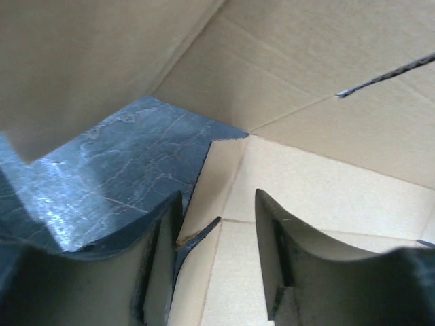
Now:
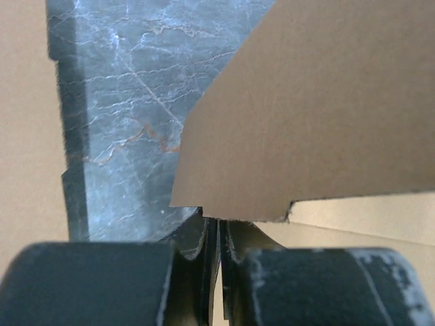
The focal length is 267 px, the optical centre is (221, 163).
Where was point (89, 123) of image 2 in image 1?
hidden
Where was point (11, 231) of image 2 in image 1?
out of view
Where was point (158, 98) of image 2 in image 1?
[127, 203]
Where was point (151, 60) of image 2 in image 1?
[103, 169]
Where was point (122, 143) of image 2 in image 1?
hidden
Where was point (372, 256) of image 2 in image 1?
on the gripper
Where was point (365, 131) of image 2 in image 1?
out of view
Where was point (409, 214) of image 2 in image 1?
[395, 188]
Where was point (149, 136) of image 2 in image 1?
hidden
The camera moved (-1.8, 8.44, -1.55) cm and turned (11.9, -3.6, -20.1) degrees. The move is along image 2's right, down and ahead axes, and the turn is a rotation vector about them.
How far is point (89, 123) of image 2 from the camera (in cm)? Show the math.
In image 1: hidden, so can't triangulate
Depth ≈ 16.9 cm
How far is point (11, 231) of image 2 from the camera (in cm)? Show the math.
In image 1: out of view, so can't triangulate
Depth ≈ 15.1 cm
